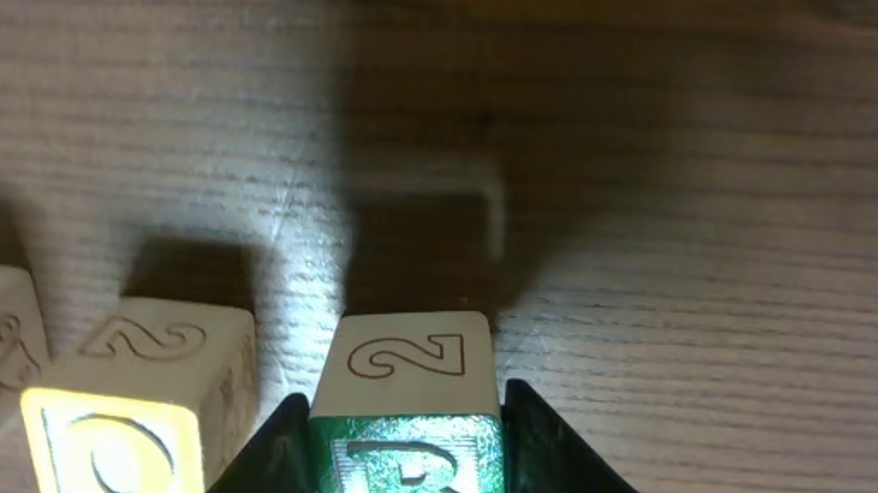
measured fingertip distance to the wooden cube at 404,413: 1.5 cm
